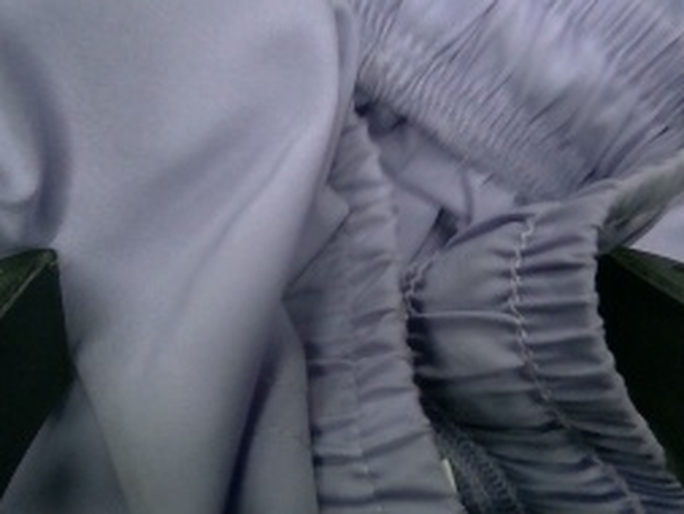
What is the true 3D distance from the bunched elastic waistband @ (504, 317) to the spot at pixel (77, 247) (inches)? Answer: 2.5 in.
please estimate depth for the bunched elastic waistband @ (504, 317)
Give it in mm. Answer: 85 mm.
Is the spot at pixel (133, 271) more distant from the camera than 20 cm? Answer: No.
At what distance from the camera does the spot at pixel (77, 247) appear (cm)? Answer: 8.8 cm.
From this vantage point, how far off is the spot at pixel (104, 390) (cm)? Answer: 8.7 cm.
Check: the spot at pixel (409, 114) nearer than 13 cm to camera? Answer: Yes.
